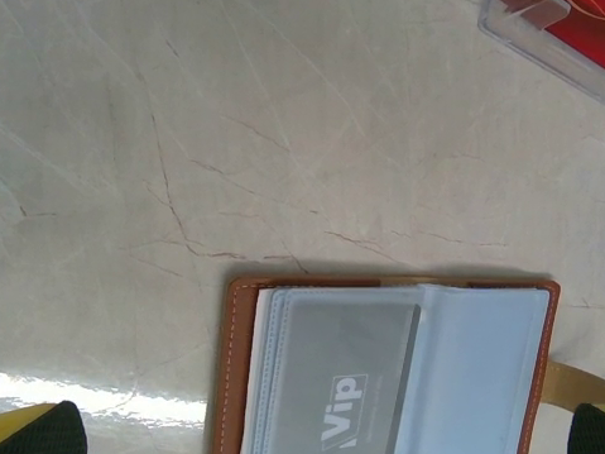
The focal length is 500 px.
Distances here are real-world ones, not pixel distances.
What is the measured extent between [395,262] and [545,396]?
118 millimetres

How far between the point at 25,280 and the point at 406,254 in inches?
5.11

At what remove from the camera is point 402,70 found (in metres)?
0.18

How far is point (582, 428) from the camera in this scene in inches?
3.32

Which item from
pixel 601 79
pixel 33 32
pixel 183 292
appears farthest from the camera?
pixel 601 79

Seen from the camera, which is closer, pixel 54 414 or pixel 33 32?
pixel 54 414

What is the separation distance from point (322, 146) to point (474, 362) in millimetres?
111

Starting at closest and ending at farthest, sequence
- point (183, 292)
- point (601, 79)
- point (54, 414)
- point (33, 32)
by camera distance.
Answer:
point (54, 414) < point (33, 32) < point (183, 292) < point (601, 79)

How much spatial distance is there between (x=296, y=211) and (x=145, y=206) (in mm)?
49

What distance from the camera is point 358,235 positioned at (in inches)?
7.22

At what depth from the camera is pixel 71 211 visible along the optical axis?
5.69 inches

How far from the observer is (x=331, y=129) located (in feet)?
0.56

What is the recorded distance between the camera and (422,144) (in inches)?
7.37

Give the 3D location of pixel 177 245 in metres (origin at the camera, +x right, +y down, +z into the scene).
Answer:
(-0.039, 0.006, 0.158)

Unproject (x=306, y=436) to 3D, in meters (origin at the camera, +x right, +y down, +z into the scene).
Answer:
(0.001, 0.076, 0.177)

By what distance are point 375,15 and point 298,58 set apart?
0.03m

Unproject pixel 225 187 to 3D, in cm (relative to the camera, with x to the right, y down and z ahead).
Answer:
(-2.5, -1.2, 16.1)

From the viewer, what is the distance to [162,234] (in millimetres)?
156

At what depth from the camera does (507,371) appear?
8.37 inches

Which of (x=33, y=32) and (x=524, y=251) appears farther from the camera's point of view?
(x=524, y=251)

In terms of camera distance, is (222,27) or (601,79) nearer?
(222,27)

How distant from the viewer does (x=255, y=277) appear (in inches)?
6.50
